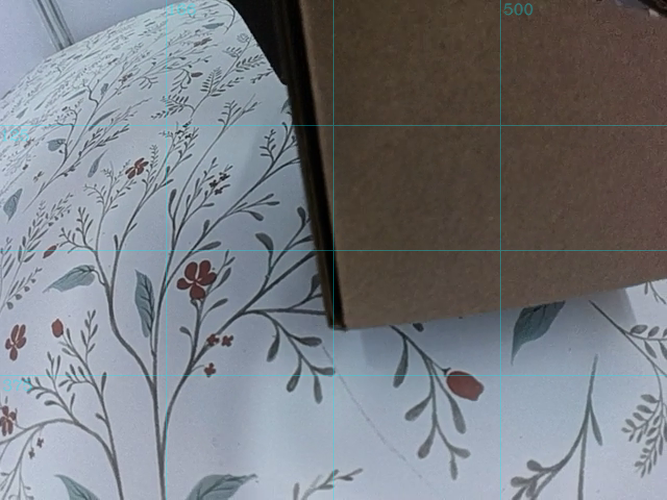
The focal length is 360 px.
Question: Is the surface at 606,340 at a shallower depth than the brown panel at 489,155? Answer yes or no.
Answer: No.

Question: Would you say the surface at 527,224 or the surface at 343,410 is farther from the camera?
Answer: surface at 343,410

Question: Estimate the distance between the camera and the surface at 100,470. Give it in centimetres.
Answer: 8.0

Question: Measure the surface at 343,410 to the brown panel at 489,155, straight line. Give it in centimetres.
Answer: 7.1

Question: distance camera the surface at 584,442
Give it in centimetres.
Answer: 7.1

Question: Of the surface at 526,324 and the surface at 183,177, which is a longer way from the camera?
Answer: surface at 183,177

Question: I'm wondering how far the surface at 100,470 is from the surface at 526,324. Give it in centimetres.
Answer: 13.8

